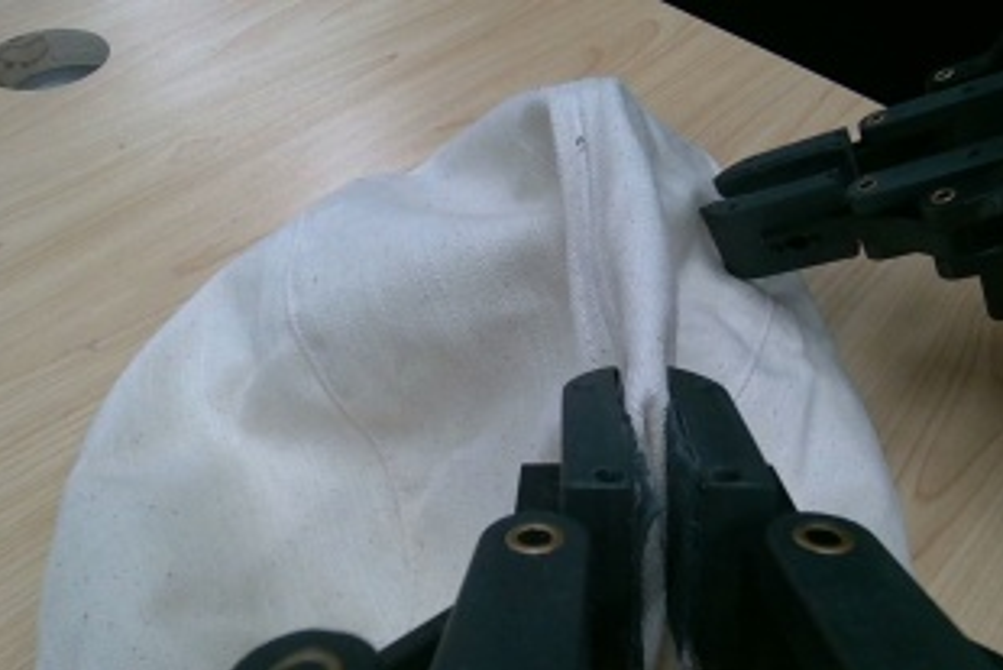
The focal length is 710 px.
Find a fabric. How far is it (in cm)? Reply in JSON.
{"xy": [331, 412], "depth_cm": 16.7}
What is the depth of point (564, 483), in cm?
7.9
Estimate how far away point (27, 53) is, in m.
0.306
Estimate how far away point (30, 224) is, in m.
0.244
